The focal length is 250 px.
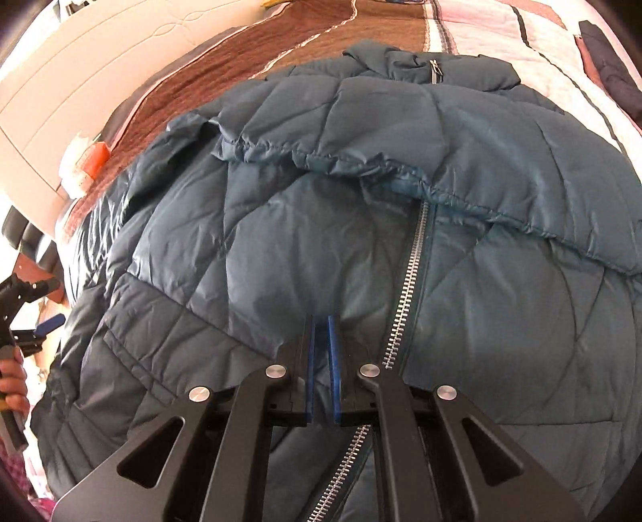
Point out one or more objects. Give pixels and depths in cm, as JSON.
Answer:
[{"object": "teal quilted jacket", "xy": [361, 209], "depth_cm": 14.6}]

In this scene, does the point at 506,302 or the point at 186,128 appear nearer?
the point at 506,302

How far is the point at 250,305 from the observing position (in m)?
0.129

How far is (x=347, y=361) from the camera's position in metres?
0.081

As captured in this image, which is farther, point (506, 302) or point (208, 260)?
point (208, 260)

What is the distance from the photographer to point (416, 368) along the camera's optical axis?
0.103 metres

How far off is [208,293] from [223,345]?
3.4 centimetres

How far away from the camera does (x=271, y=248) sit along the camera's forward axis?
5.36 inches

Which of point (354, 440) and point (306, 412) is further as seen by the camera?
point (354, 440)

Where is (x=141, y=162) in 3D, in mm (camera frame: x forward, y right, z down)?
(191, -182, -104)

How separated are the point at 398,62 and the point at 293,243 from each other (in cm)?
26.5

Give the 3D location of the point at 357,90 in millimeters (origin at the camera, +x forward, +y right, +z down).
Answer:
(131, 25, -112)

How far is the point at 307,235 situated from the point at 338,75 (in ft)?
0.763

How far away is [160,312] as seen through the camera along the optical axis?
0.132 m

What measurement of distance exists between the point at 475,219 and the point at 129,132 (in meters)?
0.658

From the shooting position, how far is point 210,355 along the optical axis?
0.388 feet

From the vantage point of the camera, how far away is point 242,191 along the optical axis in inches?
6.39

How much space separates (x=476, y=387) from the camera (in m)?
0.089
